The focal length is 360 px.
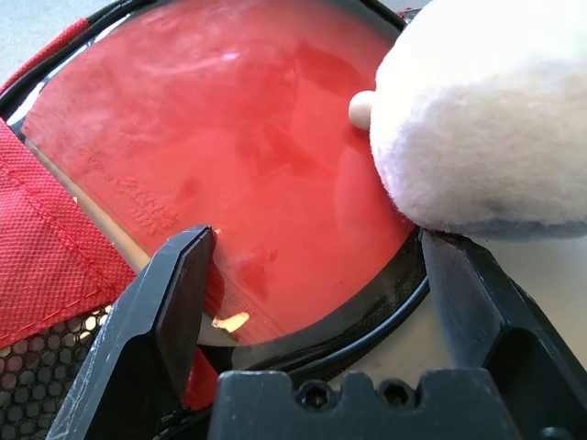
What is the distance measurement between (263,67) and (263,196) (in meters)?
0.060

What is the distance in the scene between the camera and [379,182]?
0.428 ft

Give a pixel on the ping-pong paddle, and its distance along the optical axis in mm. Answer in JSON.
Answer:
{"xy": [238, 174], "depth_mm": 129}

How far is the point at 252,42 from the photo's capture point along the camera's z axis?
155 millimetres

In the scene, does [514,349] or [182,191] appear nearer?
[514,349]

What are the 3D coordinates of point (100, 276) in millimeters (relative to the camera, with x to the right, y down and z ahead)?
(-54, 16, 103)

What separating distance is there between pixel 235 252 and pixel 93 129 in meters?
0.073

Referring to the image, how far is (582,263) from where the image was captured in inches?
5.22

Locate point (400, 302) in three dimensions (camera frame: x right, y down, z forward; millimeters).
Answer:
(36, 27, 117)

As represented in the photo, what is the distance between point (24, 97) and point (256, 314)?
122mm

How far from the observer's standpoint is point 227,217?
0.122m

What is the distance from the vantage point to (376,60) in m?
0.153

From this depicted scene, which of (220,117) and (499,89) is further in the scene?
(220,117)

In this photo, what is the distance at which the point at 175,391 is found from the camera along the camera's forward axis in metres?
0.083

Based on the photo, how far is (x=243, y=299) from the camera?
11.2cm

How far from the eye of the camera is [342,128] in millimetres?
140

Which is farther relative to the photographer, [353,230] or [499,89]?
[353,230]

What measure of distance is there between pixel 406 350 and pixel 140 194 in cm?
10.3

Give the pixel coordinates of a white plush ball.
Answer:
(486, 118)
